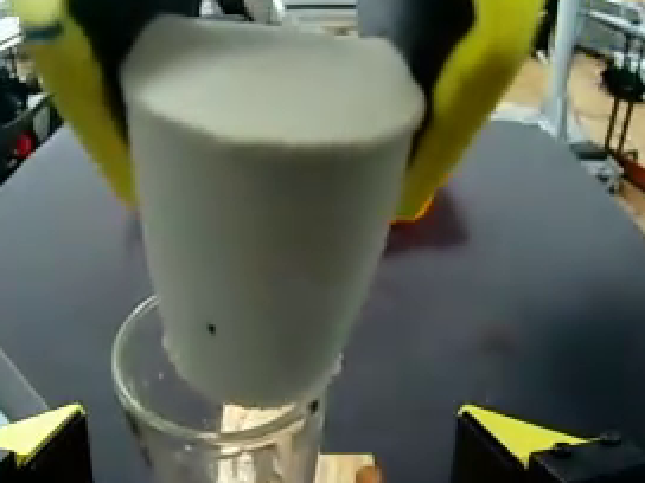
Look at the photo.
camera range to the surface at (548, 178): 528 millimetres
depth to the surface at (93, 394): 279 millimetres
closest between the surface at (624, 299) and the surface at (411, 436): the surface at (411, 436)
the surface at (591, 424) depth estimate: 266 millimetres
